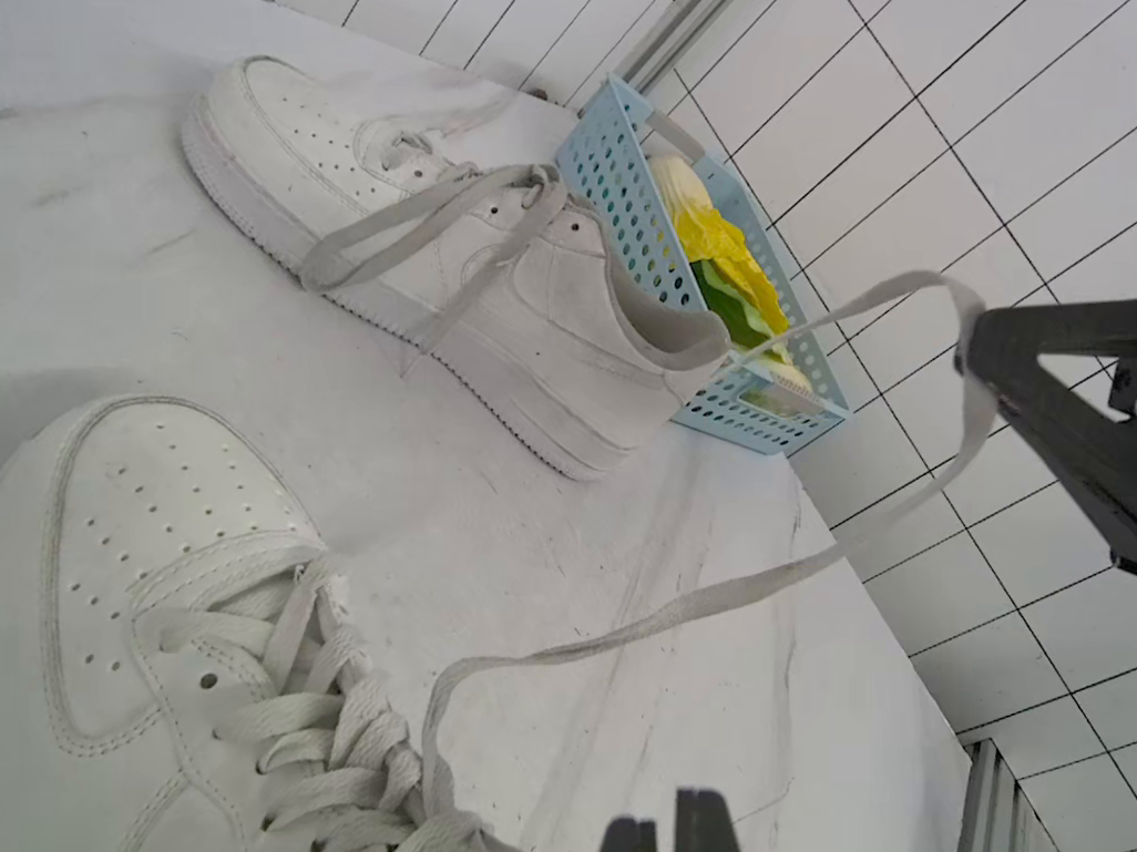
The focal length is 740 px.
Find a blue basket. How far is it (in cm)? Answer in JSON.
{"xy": [753, 410], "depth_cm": 56.7}
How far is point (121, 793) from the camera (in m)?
0.16
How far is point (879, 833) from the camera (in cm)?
50.2
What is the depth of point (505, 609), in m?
0.36
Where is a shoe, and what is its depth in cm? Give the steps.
Location: (501, 286)
Endpoints: (387, 330), (506, 168)
Size in the image = √((506 - 387)² + (330 - 168)²) = 201 px
True size ≈ 9.6 cm
Distance = focal length · true size / size in the image = 740 · 9.6 / 201 = 35.3 cm
